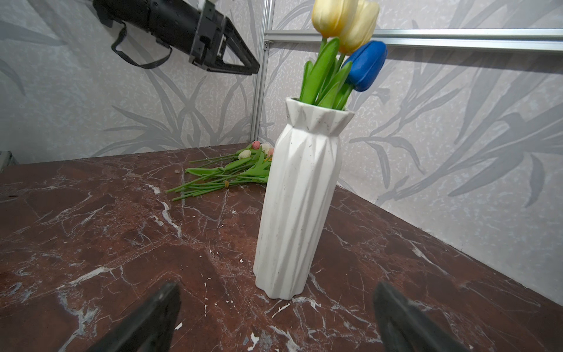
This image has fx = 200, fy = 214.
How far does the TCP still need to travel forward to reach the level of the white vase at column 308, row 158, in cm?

Roughly 12.0 cm

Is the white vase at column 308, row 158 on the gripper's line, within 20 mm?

No

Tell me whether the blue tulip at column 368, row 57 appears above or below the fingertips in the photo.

Above

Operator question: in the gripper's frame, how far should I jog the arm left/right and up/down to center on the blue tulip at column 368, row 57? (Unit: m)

0.089 m to the right / 0.097 m up

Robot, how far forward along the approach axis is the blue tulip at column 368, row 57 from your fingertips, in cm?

Roughly 14.6 cm

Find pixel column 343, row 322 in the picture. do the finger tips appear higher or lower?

Higher

